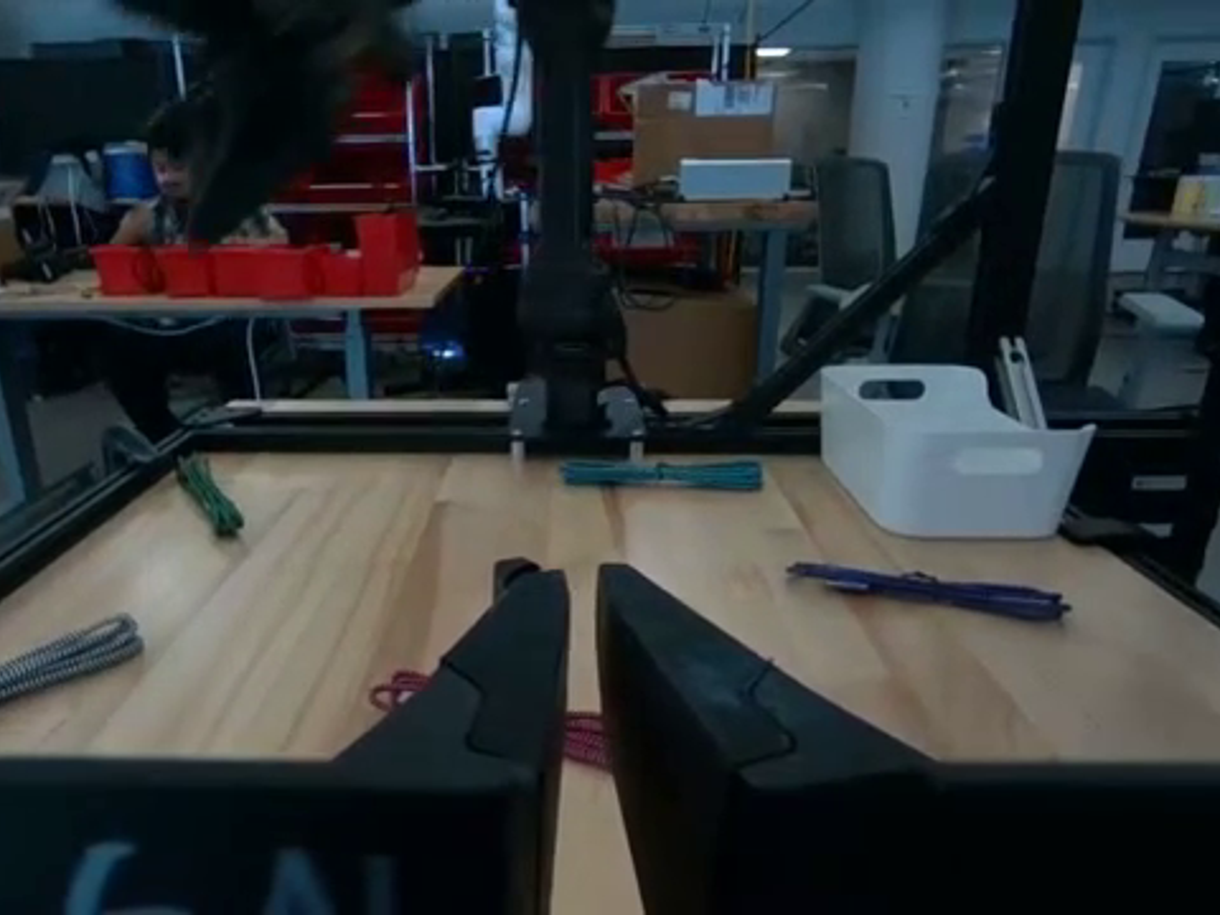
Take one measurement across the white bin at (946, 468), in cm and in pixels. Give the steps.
Real size ~ 20.0 cm
Edges: (822, 452), (1084, 452)
Apparent size = 1084 - 822 = 262 px
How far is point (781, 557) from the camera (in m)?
0.558
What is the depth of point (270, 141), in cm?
36.9
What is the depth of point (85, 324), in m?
2.873
